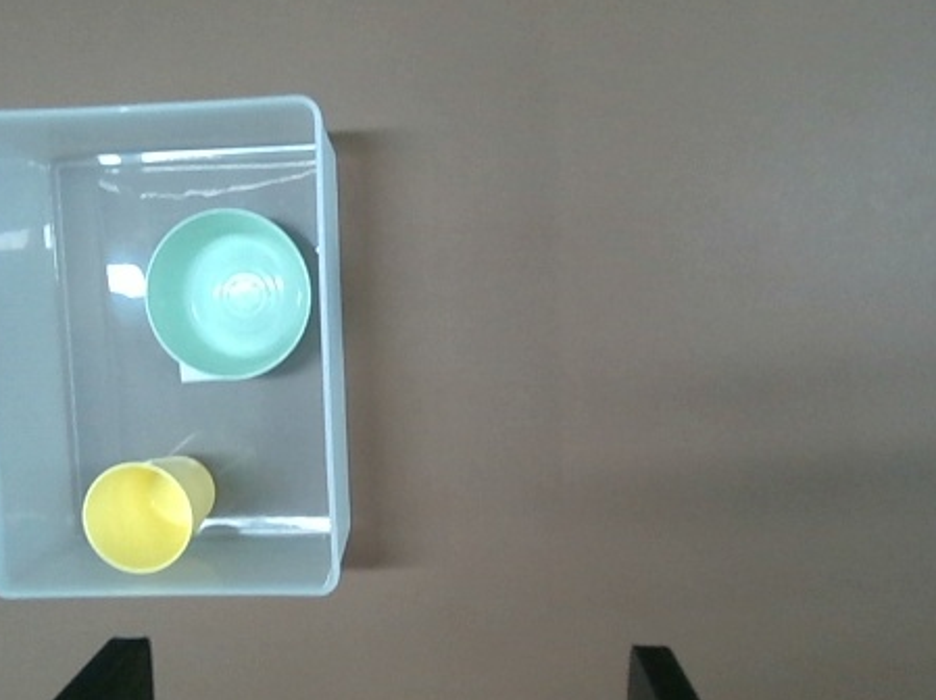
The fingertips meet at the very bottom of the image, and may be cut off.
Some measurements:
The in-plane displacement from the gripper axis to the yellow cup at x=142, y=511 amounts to 20 centimetres to the left and 6 centimetres down.
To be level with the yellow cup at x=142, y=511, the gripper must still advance 39 centimetres.
